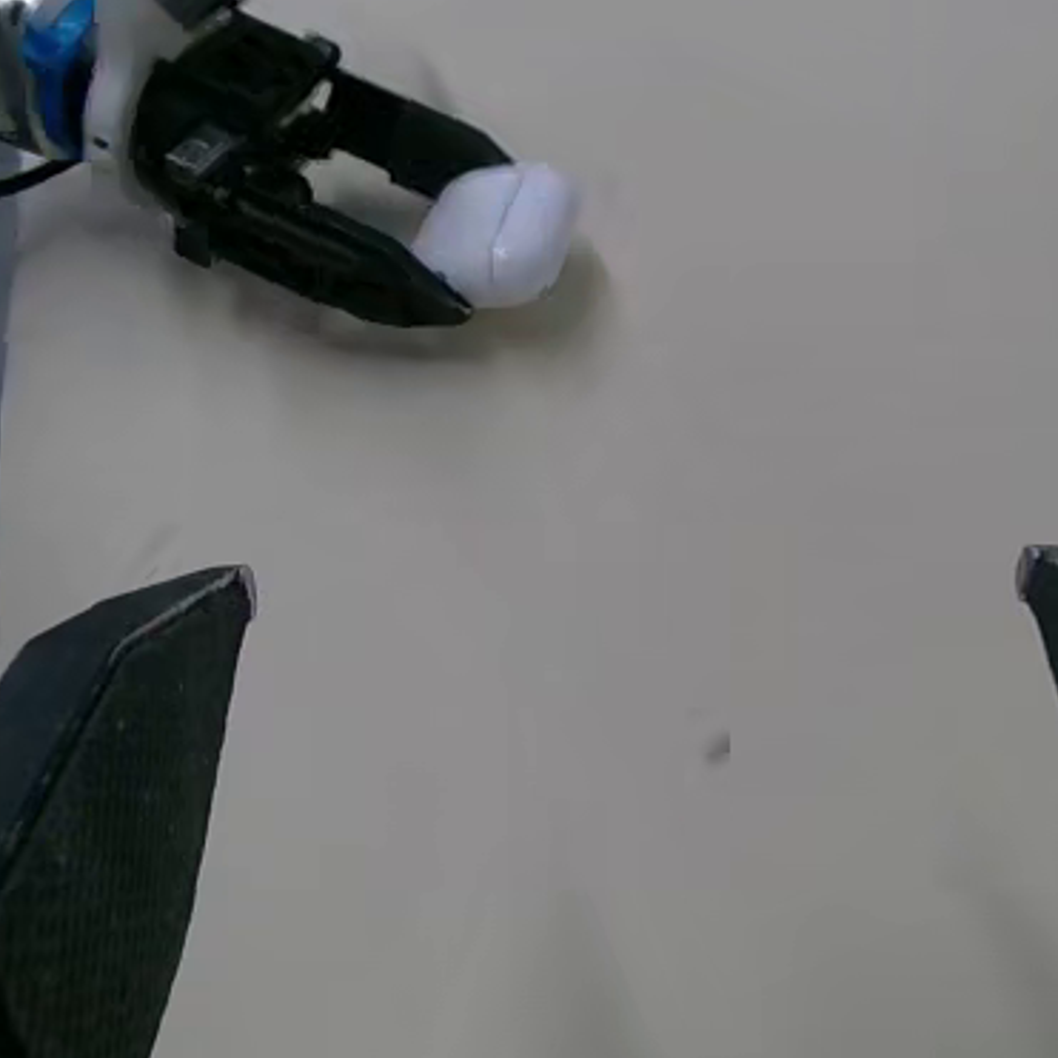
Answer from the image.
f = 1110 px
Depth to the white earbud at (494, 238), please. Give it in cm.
30.6
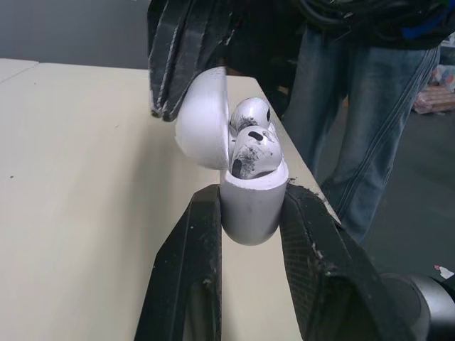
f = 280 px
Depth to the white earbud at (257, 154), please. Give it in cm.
7.6
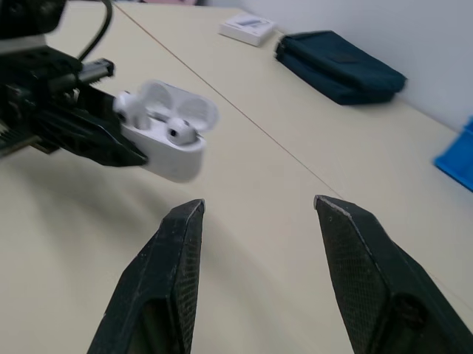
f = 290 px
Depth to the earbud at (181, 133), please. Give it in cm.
14.9
